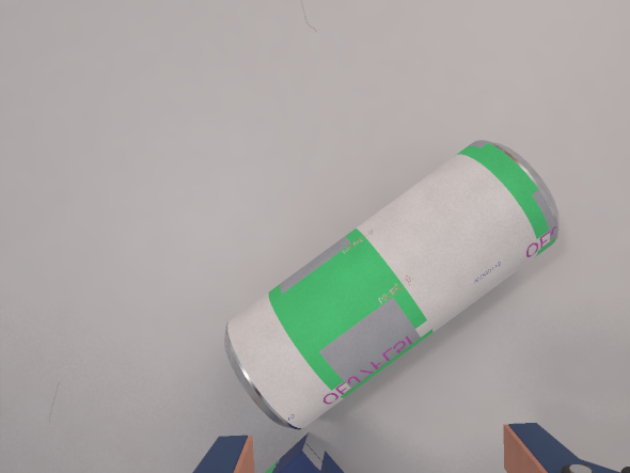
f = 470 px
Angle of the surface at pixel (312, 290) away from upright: 55 degrees
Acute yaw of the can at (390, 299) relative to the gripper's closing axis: 34 degrees
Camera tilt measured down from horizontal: 82 degrees
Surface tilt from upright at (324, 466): 0 degrees
